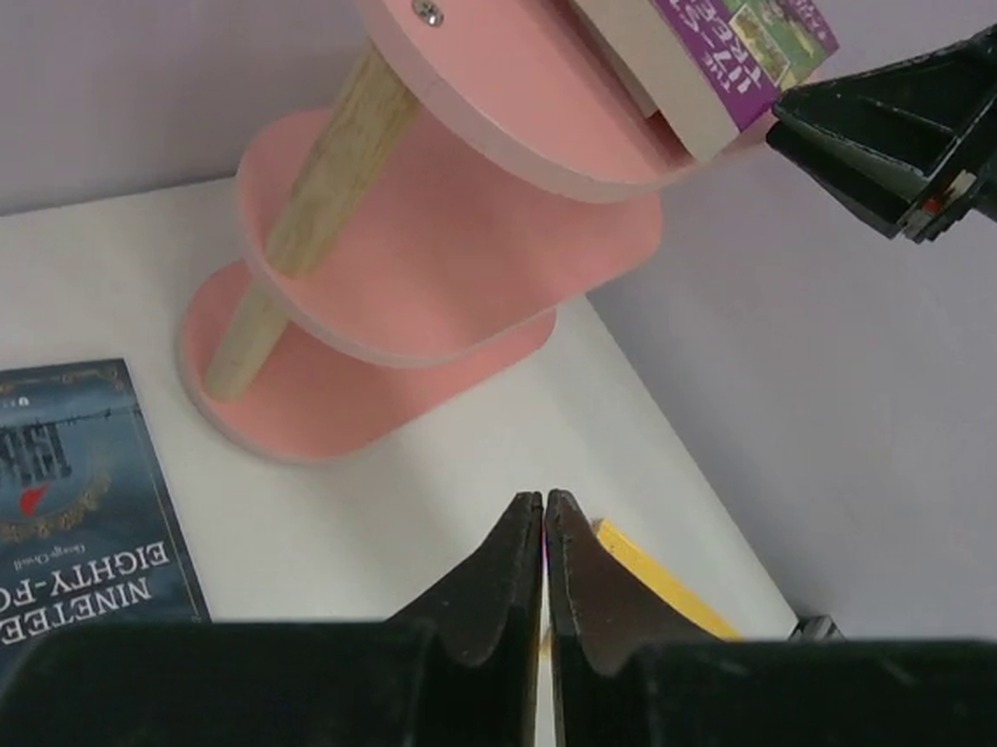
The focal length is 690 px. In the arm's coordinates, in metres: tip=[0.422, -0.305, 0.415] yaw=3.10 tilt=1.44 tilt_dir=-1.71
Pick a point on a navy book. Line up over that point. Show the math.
Navy book: pixel (77, 541)
Where the gripper would land: (200, 713)
Error right in the image ≈ -0.097 m
Error up in the image ≈ 0.088 m
Image right, in the arm's axes = (cos(yaw), sin(yaw)) = (cos(3.10), sin(3.10)) = (-0.999, 0.042)
Image up, in the arm's axes = (-sin(yaw), cos(yaw)) = (-0.042, -0.999)
Move = error right * image right + error up * image up = -0.097 * (-0.999, 0.042) + 0.088 * (-0.042, -0.999) = (0.093, -0.092) m
Target = tip + move = (0.422, -0.305) + (0.093, -0.092) = (0.515, -0.397) m
Length of the move = sqrt(0.093^2 + (-0.092)^2) = 0.131 m
Lined up before moving (within 0.02 m)? 0.131 >= 0.02, so no
